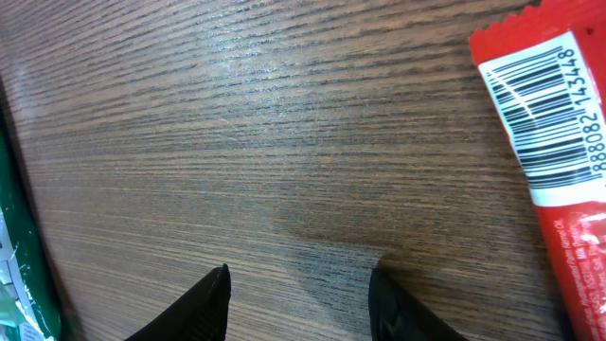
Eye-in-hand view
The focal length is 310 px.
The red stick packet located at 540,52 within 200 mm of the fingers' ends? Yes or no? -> Yes
